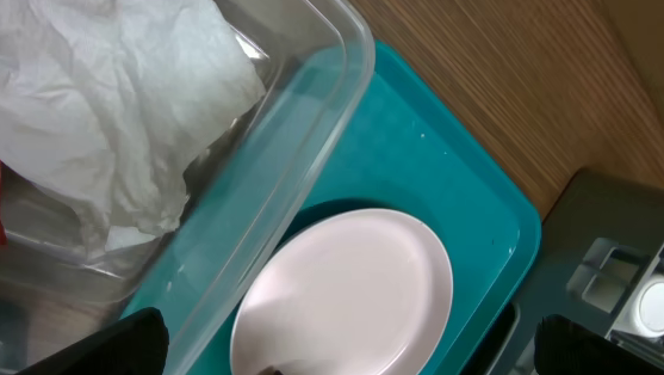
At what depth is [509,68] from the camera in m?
0.327

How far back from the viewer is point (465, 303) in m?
0.370

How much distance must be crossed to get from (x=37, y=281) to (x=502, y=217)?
35.7 cm

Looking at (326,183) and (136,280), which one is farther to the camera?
(326,183)

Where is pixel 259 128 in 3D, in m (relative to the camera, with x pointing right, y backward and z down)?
(-0.044, -0.240, -0.036)

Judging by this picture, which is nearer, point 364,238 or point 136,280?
point 136,280

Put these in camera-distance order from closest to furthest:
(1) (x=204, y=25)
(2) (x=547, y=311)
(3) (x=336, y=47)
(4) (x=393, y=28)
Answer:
1. (3) (x=336, y=47)
2. (1) (x=204, y=25)
3. (4) (x=393, y=28)
4. (2) (x=547, y=311)

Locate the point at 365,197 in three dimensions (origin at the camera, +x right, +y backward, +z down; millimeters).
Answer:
(26, -294, 8)

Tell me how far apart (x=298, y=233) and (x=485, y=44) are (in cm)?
21.5

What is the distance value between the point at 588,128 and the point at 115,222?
0.431 metres

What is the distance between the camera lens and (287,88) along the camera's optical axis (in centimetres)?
24.2

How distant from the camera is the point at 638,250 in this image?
1.042ft

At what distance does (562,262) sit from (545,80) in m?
0.173

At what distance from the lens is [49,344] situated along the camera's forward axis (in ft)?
0.758

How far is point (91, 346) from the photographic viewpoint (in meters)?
0.073

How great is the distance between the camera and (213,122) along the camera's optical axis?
0.738ft

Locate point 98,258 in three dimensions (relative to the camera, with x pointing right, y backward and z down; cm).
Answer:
(-13.4, -22.7, 4.1)

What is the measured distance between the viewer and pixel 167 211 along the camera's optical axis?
217 millimetres

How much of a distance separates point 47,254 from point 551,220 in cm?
41.9

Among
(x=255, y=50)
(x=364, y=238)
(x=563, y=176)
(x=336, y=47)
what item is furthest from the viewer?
(x=563, y=176)

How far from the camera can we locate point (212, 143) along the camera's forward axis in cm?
23.3

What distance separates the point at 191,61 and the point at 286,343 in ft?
0.676

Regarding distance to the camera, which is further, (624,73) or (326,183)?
(624,73)
